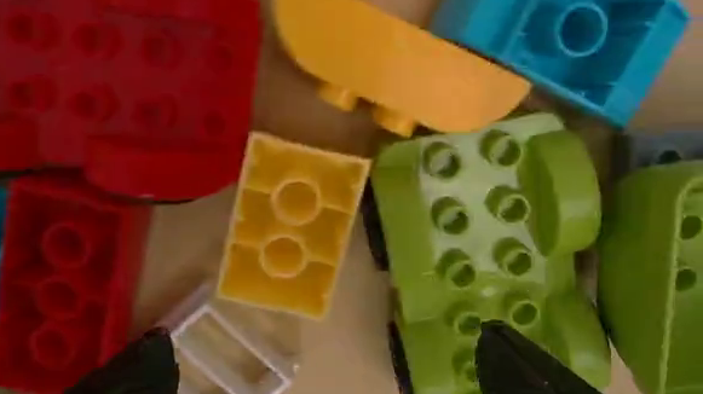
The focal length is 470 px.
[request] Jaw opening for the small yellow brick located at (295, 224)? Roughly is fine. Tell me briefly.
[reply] roughly 32 mm
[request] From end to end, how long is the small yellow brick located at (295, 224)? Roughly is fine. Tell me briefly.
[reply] Around 47 mm long.
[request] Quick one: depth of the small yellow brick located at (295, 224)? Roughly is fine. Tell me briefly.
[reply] About 127 mm from the camera.
